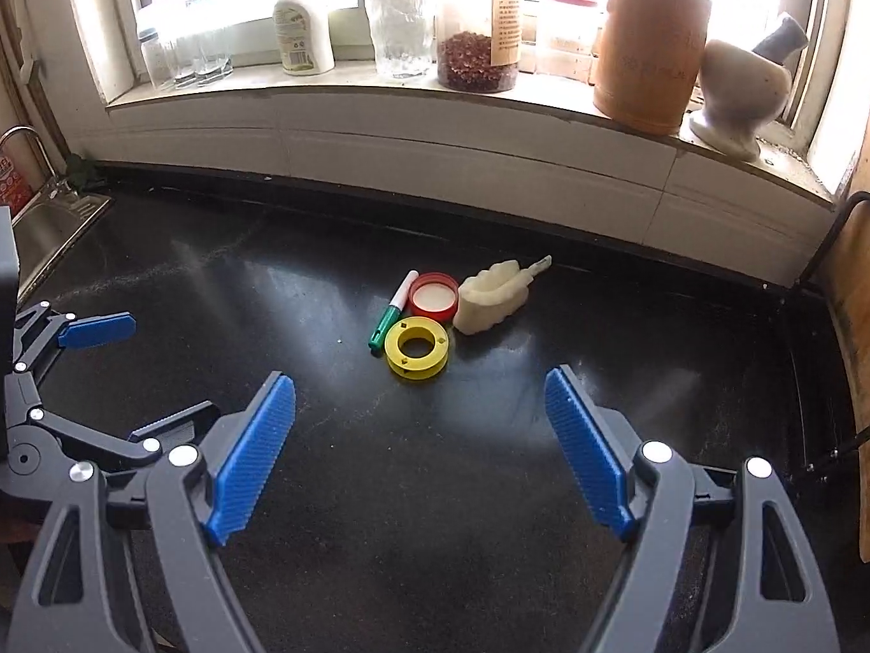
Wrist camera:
Operator: Judging by the image, how wide do you think the yellow spool seen at (407, 367) is?
[A] 2.8 centimetres [B] 1.4 centimetres [C] 0.7 centimetres [D] 5.6 centimetres
Robot: D
